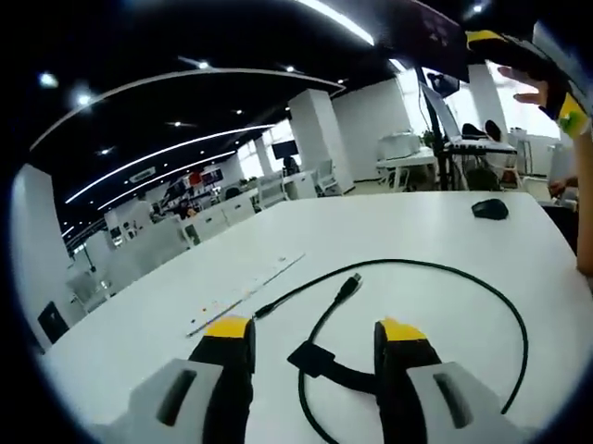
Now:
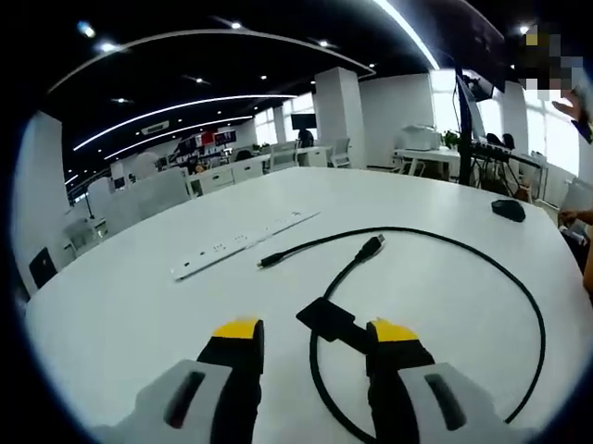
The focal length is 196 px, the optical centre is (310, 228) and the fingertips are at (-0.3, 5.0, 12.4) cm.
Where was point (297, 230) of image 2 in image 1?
[284, 278]
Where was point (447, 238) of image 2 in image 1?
[426, 260]
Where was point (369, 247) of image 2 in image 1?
[346, 288]
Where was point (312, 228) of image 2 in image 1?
[298, 273]
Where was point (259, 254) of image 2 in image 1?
[253, 307]
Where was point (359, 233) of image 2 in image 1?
[338, 273]
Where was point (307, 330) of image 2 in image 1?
[296, 370]
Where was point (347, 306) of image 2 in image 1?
[328, 346]
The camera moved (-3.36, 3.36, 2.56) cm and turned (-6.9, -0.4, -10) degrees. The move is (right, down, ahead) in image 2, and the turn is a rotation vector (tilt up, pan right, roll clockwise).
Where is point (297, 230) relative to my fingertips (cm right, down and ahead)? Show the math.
Match in image 1: (284, 278)
Lens distortion: small
With the camera's turn undone = (284, 278) rotated by (6.9, 0.4, 10) degrees = (280, 249)
Disparity in y = 249 - 230 = 19 px
Pixels from centre = 249 - 228 = 21 px
Depth = (focal length * move down - pixels from centre * move ahead) / disparity = (196 * 3.36 - 21 * 2.56) / 19 = (658.56 - 53.76) / 19 = 604.8 / 19 = 31.8 cm
Right of the camera = (x - centre x) * depth / focal length = (297 - 310) * 31.8 / 196 = -2.1 cm
Down from the camera = (y - centre y) * depth / focal length = (230 - 228) * 31.8 / 196 = 0.3 cm
From the fingertips = (right, down, depth) - fingertips = (-2.1, 0.3, 31.8) - (-0.3, 5.0, 12.4) = (-1.8, -4.7, 19.4) cm
If I closed now, would that point be between the fingertips? no
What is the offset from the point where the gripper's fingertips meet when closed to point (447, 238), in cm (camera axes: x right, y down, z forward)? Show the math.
Match in image 1: (426, 260)
Lens distortion: too large to triangulate
Depth by eye ≈ 23.6 cm
Right of the camera ≈ 20.0 cm
Down from the camera ≈ 1.5 cm
From the fingertips = (right, down, depth) - fingertips = (20.0, 1.5, 23.6) - (-0.3, 5.0, 12.4) = (20.3, -3.5, 11.2) cm
If I closed now, would that point be between the fingertips? no
